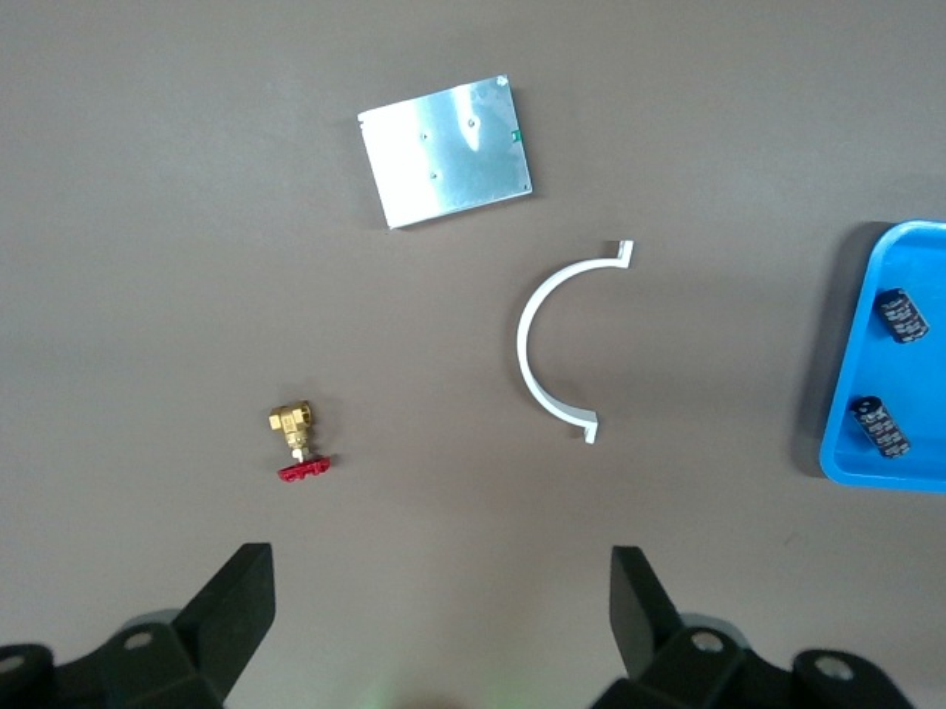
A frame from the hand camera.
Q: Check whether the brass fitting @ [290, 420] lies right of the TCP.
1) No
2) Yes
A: 1)
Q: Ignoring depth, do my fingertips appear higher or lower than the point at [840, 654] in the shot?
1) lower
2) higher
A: 2)
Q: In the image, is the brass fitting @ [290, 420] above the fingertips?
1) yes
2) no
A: 1)
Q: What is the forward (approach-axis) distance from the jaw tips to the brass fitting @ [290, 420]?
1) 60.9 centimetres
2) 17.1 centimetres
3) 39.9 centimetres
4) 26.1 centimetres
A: 3)
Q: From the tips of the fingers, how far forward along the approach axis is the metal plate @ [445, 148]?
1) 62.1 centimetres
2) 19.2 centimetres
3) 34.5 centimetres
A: 3)
